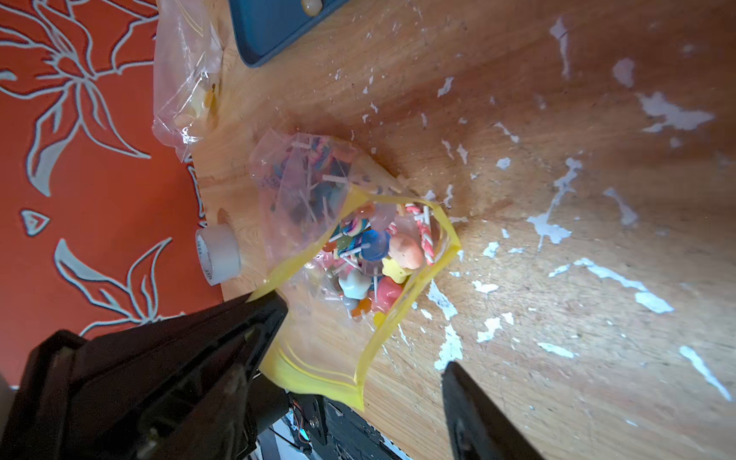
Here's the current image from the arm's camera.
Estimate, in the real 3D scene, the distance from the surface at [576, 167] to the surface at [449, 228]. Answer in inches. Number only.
2.4

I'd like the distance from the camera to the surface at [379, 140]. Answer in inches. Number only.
8.0

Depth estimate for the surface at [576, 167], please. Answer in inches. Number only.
5.1

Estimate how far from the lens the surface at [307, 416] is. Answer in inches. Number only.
16.1

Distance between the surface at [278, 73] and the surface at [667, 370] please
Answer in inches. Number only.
12.6

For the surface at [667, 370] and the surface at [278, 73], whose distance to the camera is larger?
surface at [278, 73]

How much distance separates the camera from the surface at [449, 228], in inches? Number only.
6.4

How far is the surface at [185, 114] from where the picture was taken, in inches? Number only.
14.7

